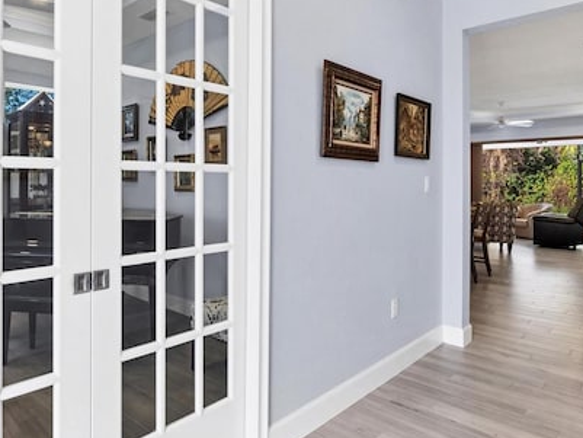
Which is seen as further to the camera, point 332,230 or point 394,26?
point 394,26

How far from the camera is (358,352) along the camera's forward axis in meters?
2.81

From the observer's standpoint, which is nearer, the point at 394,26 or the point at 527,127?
the point at 394,26

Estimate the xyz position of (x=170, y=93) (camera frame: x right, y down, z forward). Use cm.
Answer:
(-46, -48, 172)

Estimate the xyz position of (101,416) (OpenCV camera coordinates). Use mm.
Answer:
(-637, 655, 1554)

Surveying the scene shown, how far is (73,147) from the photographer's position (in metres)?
1.41

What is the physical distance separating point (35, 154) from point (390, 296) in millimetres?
2349

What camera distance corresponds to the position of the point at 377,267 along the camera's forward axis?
9.72 ft

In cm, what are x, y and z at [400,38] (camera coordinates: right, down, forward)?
(70, -119, 309)

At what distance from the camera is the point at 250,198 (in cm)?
204

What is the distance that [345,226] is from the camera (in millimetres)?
2632

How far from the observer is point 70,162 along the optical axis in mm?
1404

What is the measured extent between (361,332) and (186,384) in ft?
4.10

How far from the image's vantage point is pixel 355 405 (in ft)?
9.01

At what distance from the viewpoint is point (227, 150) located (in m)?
1.94

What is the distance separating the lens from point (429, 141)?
11.5 ft

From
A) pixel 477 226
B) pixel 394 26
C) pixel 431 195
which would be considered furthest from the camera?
pixel 477 226

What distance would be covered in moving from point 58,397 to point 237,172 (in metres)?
1.06

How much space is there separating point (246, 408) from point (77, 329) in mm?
939

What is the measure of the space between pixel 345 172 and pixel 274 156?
61cm

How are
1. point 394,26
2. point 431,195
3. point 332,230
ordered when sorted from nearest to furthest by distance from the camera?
point 332,230 < point 394,26 < point 431,195

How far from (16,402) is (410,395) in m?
2.22

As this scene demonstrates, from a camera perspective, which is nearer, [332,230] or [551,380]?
[332,230]
